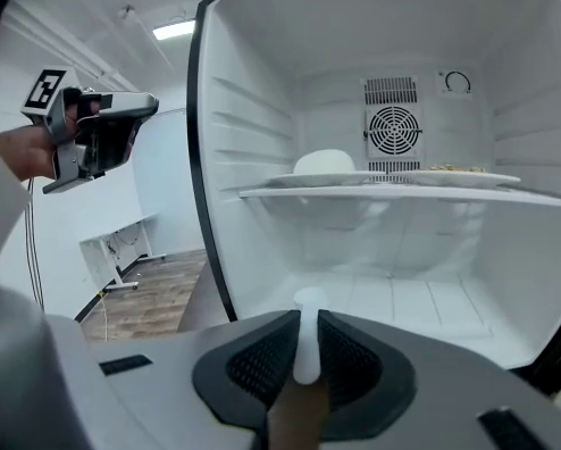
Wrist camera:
Next, the distance between the shelf seen at x=404, y=192 and the white mound seen at x=324, y=164.
A. 0.100 metres B. 0.064 metres
A
Is the point at x=348, y=238 farther from the camera than the white mound seen at x=324, y=164, or is it the other way around?
A. the white mound seen at x=324, y=164 B. the point at x=348, y=238
B
What distance separates the point at x=187, y=241 from the camera?
A. 1.401 metres B. 2.884 metres
B
If I'm looking through this camera, how far away is the shelf seen at x=404, y=192?
A. 0.111 metres B. 0.193 metres C. 0.336 metres
A
how far the point at x=463, y=275 from the point at x=468, y=256
A. 0.053 metres B. 0.038 metres C. 0.074 metres
B
distance camera the point at x=165, y=157
A. 2.575 metres B. 1.430 metres
A
Range to the point at x=463, y=275?
A. 0.294 metres B. 0.195 metres
B
